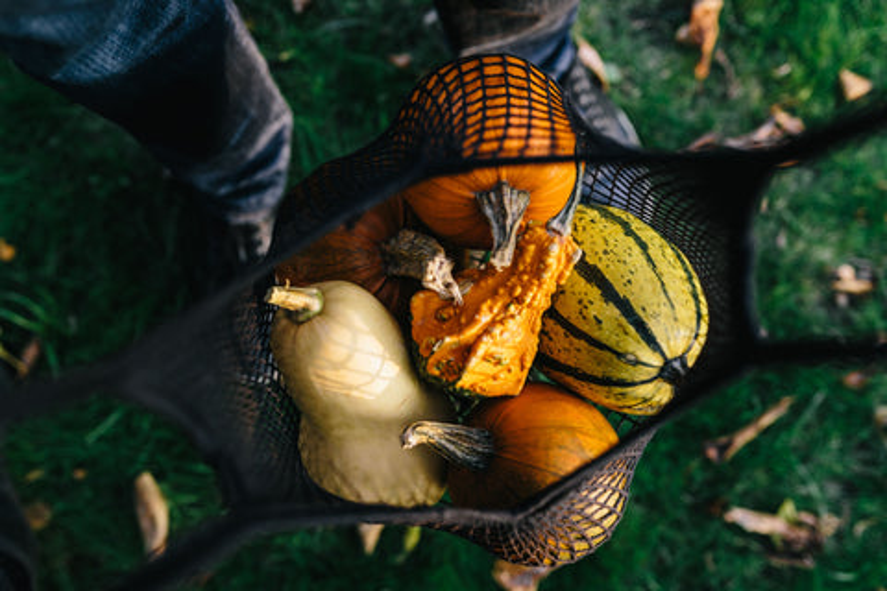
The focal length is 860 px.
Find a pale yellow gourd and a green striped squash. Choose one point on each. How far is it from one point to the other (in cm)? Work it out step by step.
Pale yellow gourd: at (355, 396), depth ≈ 64.5 cm
Green striped squash: at (623, 314), depth ≈ 66.9 cm
Offset in the image plane ≈ 21.5 cm
Depth offset = 66.9 - 64.5 = 2.4 cm
Distance = sqrt(offset in the image plane^2 + depth offset^2) = sqrt(21.5^2 + 2.4^2) = 21.6 cm
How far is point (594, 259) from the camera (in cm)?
68.5
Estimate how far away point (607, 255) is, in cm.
68.2
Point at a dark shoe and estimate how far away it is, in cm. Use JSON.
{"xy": [597, 106], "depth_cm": 104.5}
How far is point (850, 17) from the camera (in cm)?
119.3
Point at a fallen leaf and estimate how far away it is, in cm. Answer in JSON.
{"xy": [786, 527], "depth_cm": 106.6}
